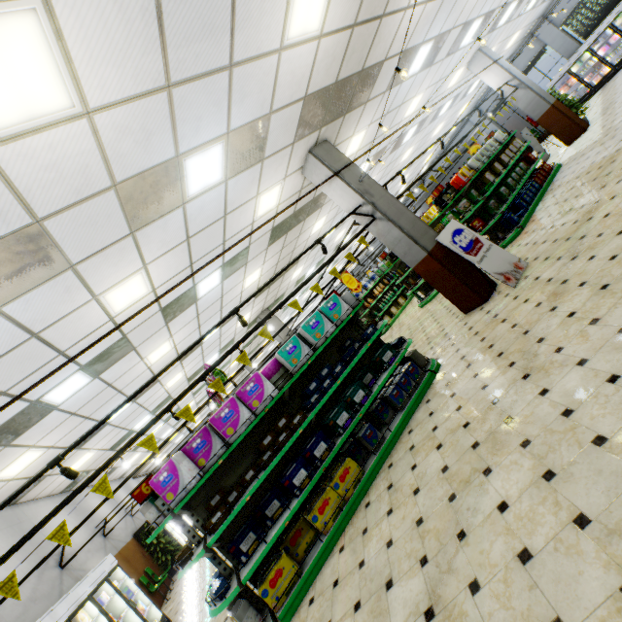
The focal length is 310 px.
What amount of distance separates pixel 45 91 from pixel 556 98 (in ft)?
54.3

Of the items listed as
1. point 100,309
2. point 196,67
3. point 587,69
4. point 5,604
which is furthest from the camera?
point 587,69

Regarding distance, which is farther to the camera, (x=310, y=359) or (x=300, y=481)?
(x=310, y=359)

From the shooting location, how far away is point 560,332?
3637 mm

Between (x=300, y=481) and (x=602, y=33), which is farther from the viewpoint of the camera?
(x=602, y=33)

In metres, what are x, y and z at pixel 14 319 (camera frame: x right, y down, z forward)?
(-3.72, 0.10, 3.90)

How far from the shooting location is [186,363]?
1126 cm

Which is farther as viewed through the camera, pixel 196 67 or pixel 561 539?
pixel 196 67

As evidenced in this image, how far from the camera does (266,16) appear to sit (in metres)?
3.63

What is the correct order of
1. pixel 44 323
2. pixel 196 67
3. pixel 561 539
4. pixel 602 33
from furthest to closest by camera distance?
pixel 602 33 > pixel 44 323 > pixel 196 67 > pixel 561 539

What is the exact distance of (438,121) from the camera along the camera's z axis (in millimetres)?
15688

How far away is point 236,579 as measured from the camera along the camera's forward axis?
3.97m

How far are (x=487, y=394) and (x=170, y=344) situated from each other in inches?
306

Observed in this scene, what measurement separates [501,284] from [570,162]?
6526mm

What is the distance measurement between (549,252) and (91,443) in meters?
12.7

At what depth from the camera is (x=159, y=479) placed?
4.12 m

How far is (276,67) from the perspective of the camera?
4.33 m

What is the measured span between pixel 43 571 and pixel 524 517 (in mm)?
10047

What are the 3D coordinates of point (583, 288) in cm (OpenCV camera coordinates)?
(344, -29, 393)

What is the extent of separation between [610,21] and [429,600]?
24714mm

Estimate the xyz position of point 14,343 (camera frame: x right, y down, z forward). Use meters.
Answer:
(-3.99, 0.44, 4.18)

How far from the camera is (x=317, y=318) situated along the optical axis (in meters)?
5.58

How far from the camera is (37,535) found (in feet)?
26.0
